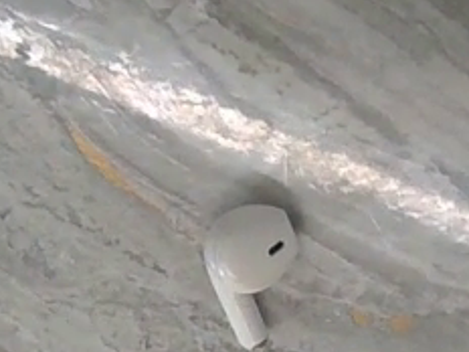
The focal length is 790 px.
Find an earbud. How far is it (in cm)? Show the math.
Position in the image: (253, 245)
Edges: (204, 255), (274, 282)
Size in the image = √((274 − 204)² + (282 − 255)²) = 75 px
Actual size ≈ 1.4 cm
Depth = focal length × actual size ÷ size in the image = 790 × 1.4 ÷ 75 = 14.7 cm
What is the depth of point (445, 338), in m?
0.153
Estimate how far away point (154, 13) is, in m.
0.130
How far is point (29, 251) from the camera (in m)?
0.160
